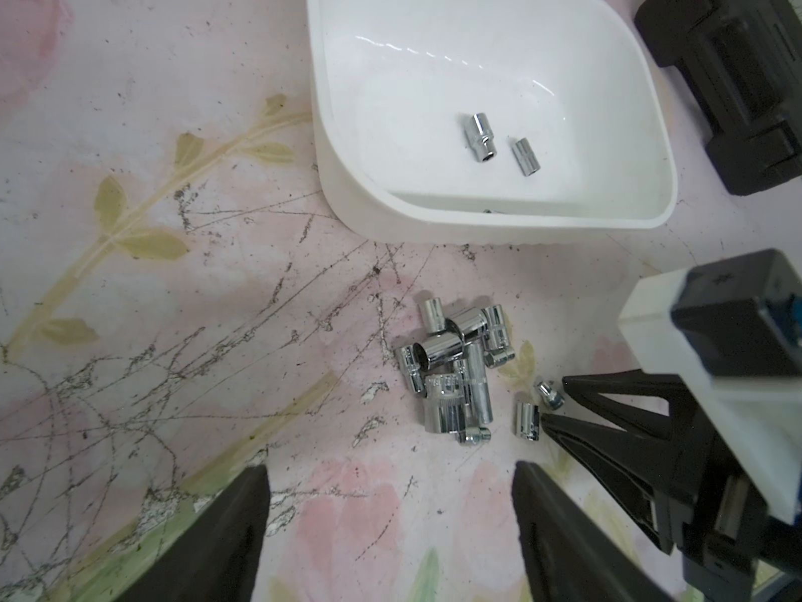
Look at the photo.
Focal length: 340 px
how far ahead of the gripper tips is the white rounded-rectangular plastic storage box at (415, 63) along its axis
About 8.8in along the axis.
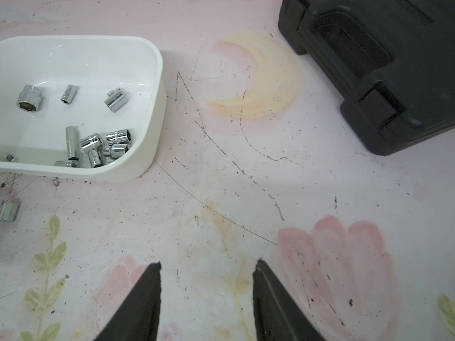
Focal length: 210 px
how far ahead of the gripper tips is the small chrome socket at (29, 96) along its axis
About 9.0in along the axis.
